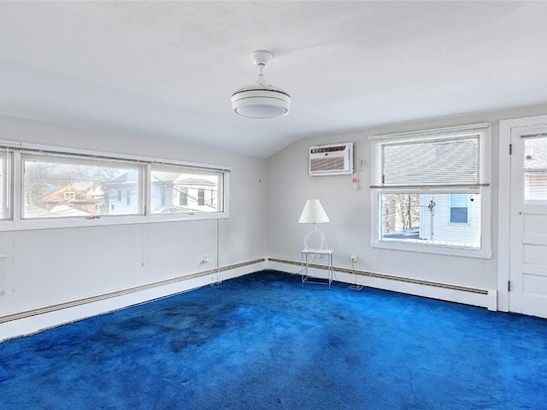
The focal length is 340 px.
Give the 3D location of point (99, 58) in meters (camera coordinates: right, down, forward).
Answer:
(-1.21, -1.02, 2.35)

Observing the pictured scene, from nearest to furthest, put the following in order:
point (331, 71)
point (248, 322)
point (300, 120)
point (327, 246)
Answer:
point (331, 71) → point (248, 322) → point (300, 120) → point (327, 246)

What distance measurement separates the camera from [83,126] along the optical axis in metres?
3.53

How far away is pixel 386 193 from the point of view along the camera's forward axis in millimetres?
4658

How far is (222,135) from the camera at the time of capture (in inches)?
180

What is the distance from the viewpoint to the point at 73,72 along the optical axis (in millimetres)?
2602

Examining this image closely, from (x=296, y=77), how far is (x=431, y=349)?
2523 mm

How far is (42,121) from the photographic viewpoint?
327 cm

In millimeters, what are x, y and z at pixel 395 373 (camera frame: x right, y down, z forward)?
(884, 1220, 2449)

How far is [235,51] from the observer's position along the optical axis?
2278 mm

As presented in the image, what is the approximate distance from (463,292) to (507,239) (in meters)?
0.79

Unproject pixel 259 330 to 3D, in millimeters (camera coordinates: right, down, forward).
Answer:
(-138, 1199, 3238)

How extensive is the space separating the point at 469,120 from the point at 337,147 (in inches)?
66.1

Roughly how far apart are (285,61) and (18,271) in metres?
3.04

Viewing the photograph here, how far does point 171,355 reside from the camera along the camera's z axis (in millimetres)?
2732

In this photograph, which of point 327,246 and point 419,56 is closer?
point 419,56

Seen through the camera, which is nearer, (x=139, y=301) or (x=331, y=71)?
(x=331, y=71)

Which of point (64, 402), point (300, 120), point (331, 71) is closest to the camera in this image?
point (64, 402)

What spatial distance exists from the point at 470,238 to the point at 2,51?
475cm

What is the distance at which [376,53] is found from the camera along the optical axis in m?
2.34

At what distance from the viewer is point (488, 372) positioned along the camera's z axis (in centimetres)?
247

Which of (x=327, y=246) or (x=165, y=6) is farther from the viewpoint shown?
(x=327, y=246)

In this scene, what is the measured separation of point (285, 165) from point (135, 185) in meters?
2.46
